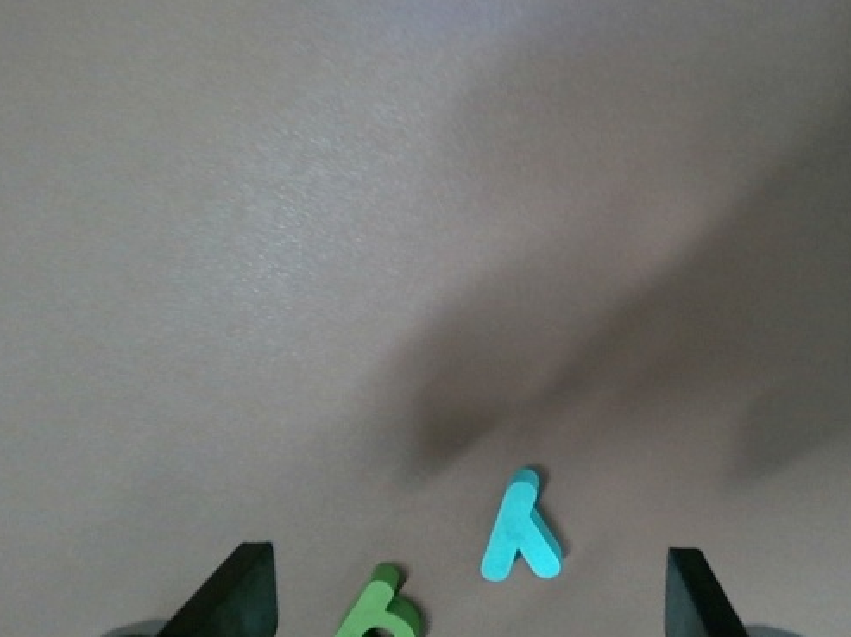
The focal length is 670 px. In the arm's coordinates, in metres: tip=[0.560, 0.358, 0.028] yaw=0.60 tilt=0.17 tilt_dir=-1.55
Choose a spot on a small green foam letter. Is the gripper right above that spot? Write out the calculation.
Small green foam letter: at (380, 629)
Where the gripper would land: (494, 491)
Gap right in the image: about -0.038 m
Gap up in the image: about -0.052 m
Image right, in the arm's axes = (cos(yaw), sin(yaw)) = (cos(0.60), sin(0.60)) = (0.825, 0.565)
Image up, in the arm's axes = (-sin(yaw), cos(yaw)) = (-0.565, 0.825)
Move = gap right * image right + gap up * image up = -0.038 * (0.825, 0.565) + (-0.052) * (-0.565, 0.825) = (-0.002, -0.064) m
Goal = tip + move = (0.560, 0.358) + (-0.002, -0.064) = (0.558, 0.294) m
Distance to move = sqrt((-0.002)^2 + (-0.064)^2) = 0.064 m
Lined up (within 0.02 m)? 0.064 >= 0.02, so no
